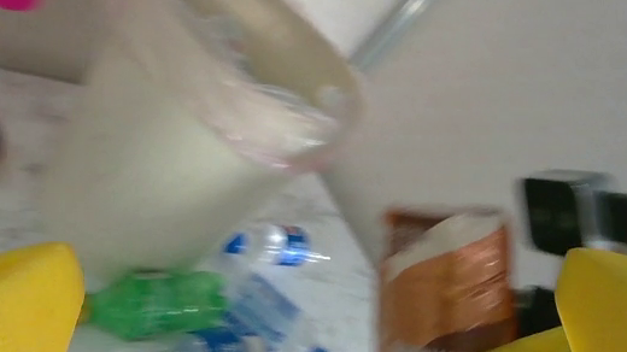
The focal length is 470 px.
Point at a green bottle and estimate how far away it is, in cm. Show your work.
Pixel: (153, 300)
Endpoints: (148, 270), (158, 336)
Size in pixels = sqrt((158 - 148)^2 + (336 - 270)^2) = 67 px
Actual size ≈ 6.4 cm
Depth = focal length * actual size / size in pixels = 470 * 6.4 / 67 = 44.9 cm
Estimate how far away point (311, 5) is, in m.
0.827
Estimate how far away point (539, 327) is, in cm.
23.2
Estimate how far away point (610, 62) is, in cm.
70.0
